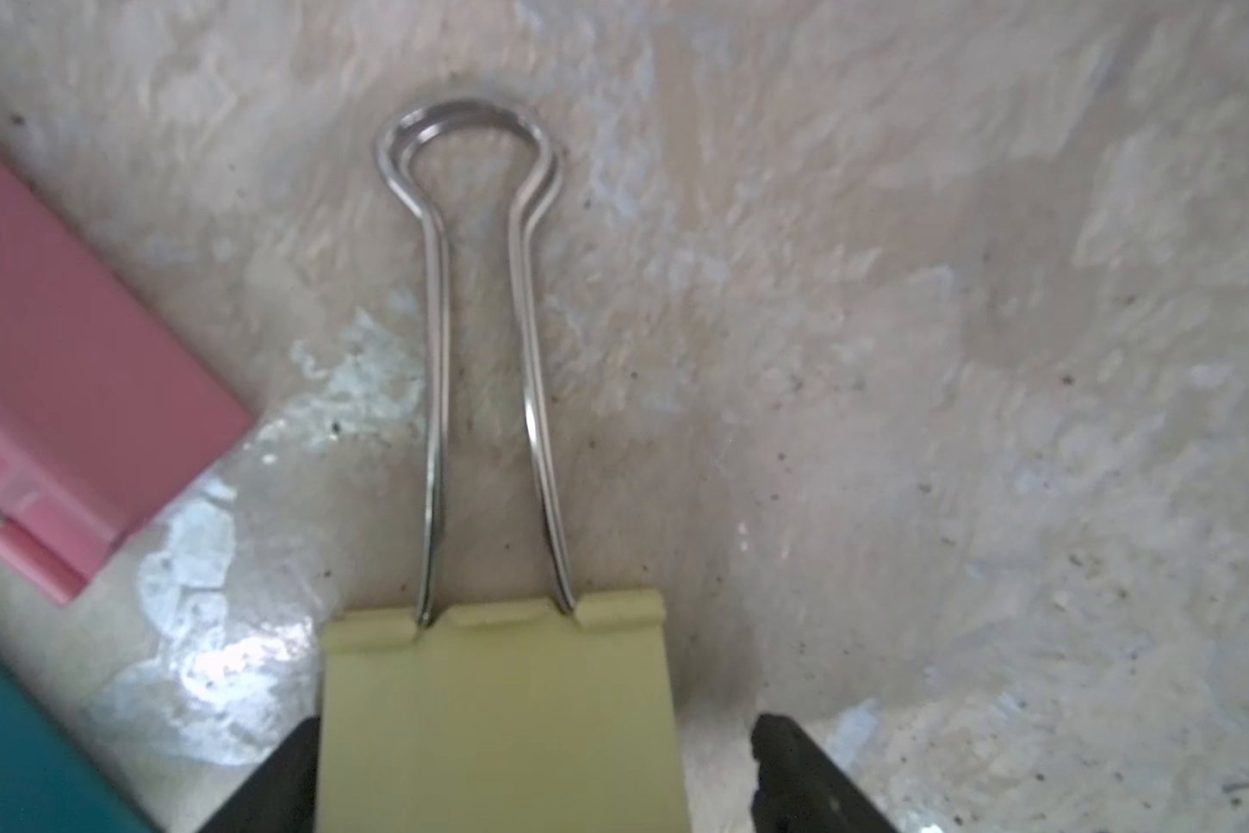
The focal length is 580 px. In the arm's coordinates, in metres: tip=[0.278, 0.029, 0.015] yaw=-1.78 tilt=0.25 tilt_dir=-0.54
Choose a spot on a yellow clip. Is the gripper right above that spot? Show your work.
Yellow clip: at (500, 772)
Going straight down, the gripper lands at: (552, 756)
Offset right in the image ≈ -0.009 m
Offset up in the image ≈ 0.009 m (as if seen from straight overhead; perspective puts the point's pixel below the landing spot)
Image right, in the arm's axes = (cos(yaw), sin(yaw)) = (cos(-1.78), sin(-1.78)) = (-0.208, -0.978)
Image up, in the arm's axes = (-sin(yaw), cos(yaw)) = (0.978, -0.208)
Move = offset right × image right + offset up × image up = -0.009 × (-0.208, -0.978) + 0.009 × (0.978, -0.208) = (0.011, 0.007) m
Goal = tip + move = (0.278, 0.029) + (0.011, 0.007) = (0.289, 0.036) m
Length of the move = √(0.011² + 0.007²) = 0.013 m
Lined up (within 0.02 m)? 0.013 < 0.02, so yes
